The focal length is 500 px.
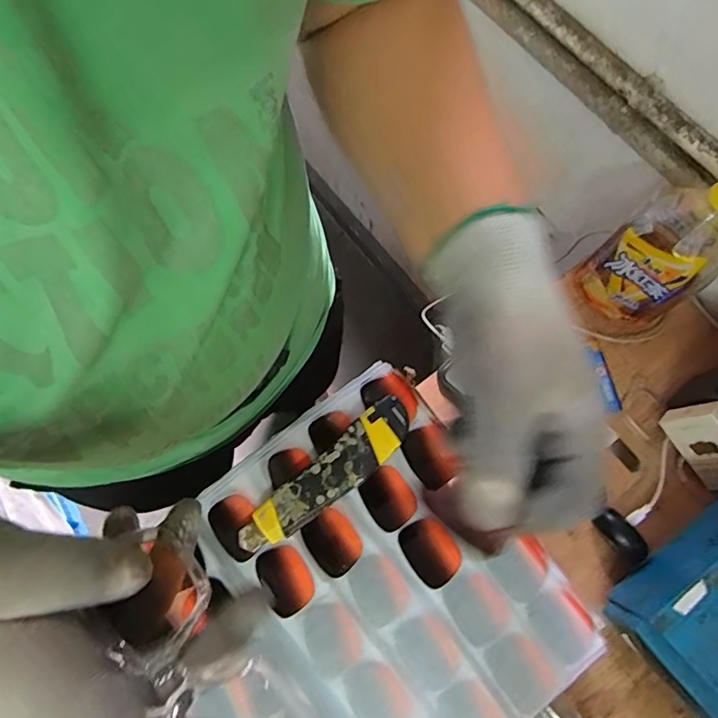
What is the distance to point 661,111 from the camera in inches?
19.06

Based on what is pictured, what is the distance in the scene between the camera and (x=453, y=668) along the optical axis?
0.359 m

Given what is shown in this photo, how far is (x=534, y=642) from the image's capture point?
0.365 meters

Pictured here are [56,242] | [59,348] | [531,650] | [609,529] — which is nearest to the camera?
[56,242]

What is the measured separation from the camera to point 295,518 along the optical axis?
0.376 m

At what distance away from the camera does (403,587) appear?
37.4 cm

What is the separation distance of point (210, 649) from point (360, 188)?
1.184 meters

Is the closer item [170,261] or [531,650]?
[170,261]

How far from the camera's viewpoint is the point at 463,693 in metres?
0.354

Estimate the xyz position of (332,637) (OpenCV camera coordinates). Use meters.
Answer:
(-0.019, 0.205, 0.367)

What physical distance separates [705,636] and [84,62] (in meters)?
0.537

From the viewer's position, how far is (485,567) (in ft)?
1.238

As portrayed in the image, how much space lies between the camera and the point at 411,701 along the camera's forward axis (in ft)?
1.163

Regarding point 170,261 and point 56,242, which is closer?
point 56,242

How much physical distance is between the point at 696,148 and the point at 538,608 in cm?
44.8

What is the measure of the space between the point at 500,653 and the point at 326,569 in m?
0.140

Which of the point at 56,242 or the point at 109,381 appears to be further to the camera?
the point at 109,381

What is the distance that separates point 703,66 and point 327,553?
53.9 cm

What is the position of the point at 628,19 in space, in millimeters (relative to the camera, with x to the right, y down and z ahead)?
(262, -330, 485)

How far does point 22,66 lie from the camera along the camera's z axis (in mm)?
153

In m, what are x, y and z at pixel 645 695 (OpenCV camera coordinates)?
(0.270, 0.317, 0.470)

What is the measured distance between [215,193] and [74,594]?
0.586 feet

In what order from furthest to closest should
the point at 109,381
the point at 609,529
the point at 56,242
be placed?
1. the point at 609,529
2. the point at 109,381
3. the point at 56,242
